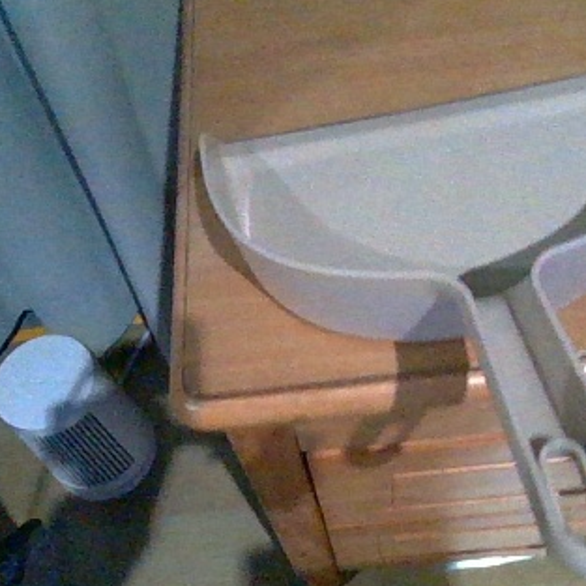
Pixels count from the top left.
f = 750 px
the small white ribbed canister at [66, 409] grasp width:
0.104 m
the small white ribbed canister at [66, 409] longest visible dimension:
0.205 m
direct distance the pale beige plastic dustpan at [461, 218]–the small white ribbed canister at [66, 409]:
0.475 m
